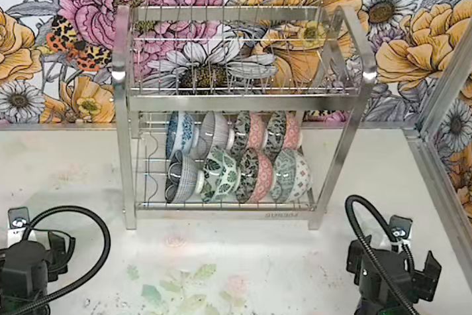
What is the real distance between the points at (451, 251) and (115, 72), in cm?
77.1
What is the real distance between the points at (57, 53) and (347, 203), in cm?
71.2
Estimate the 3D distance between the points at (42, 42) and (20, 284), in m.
0.586
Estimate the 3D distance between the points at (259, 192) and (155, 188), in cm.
22.0
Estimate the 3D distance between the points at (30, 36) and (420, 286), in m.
0.881
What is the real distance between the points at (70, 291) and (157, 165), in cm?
48.7
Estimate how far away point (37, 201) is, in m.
1.084
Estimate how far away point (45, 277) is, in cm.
73.3
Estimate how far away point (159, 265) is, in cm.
99.5
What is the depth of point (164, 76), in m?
1.152
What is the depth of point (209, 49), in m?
1.105
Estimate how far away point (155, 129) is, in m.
1.177
